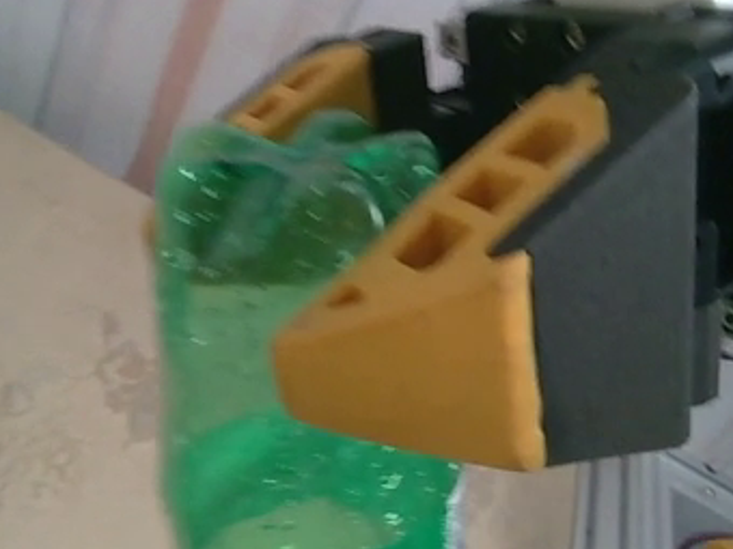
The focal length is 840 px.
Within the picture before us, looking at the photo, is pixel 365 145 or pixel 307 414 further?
pixel 365 145

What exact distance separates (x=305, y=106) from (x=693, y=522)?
0.68 m

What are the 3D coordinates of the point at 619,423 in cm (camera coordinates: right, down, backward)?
(3.9, 2.3, -13.1)

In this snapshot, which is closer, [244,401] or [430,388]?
[430,388]

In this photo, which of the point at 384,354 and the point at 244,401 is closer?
the point at 384,354

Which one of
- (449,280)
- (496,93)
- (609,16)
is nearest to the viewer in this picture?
(449,280)

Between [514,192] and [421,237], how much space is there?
0.01m

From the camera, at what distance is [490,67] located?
183mm

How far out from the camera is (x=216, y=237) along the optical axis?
134 millimetres

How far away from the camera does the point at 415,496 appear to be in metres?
0.15

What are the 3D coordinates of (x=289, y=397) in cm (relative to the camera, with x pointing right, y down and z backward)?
(-1.2, 1.8, -12.6)

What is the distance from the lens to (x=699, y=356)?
0.14 meters

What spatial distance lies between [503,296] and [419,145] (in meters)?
0.05

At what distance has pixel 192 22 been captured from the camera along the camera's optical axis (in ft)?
2.38

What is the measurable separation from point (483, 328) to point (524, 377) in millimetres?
10

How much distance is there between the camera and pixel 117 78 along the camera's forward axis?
2.526ft

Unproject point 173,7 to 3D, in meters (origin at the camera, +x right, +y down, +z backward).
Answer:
(-0.168, -0.233, -0.723)

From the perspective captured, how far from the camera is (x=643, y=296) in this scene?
12.5 cm

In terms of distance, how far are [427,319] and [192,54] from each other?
676 mm

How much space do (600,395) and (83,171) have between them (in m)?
0.67

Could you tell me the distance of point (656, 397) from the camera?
13.3 cm

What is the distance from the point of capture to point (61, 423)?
0.53 m

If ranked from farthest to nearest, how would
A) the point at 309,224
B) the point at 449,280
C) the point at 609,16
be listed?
1. the point at 609,16
2. the point at 309,224
3. the point at 449,280
